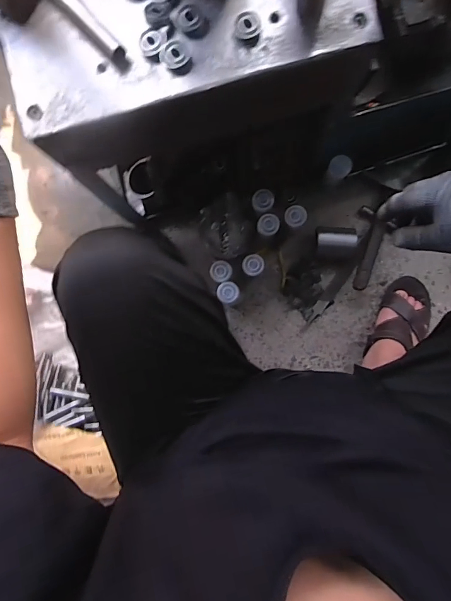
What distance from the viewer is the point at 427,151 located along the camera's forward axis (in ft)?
2.81

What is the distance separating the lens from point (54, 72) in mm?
489

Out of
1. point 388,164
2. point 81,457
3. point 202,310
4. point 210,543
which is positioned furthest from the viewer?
point 388,164

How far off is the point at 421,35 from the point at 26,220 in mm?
877

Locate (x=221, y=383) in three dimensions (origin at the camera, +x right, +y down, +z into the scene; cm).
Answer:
(-0.4, 10.2, 46.9)

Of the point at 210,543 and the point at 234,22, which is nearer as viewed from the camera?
the point at 210,543

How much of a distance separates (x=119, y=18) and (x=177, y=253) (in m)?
0.50

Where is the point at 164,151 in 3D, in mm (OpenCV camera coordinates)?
(-125, -310, 800)

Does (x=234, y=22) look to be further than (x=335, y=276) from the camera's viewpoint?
No

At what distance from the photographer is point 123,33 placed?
48.0 centimetres

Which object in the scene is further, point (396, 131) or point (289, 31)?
point (396, 131)

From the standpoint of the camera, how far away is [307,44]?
478mm

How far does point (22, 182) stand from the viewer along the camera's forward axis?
940 millimetres

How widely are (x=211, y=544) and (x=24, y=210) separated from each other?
35.94 inches

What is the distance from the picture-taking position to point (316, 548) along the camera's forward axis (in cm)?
25.8

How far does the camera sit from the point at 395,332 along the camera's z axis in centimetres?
81.0

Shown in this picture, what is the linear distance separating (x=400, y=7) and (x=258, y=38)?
0.780ft

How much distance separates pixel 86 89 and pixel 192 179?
14.32 inches

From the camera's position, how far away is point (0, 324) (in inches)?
15.17

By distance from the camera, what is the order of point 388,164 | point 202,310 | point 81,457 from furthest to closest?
point 388,164
point 81,457
point 202,310

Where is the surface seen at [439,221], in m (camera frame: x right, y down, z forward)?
(0.214, -0.079, 0.380)

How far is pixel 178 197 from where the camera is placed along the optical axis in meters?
0.86

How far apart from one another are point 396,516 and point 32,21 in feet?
2.17
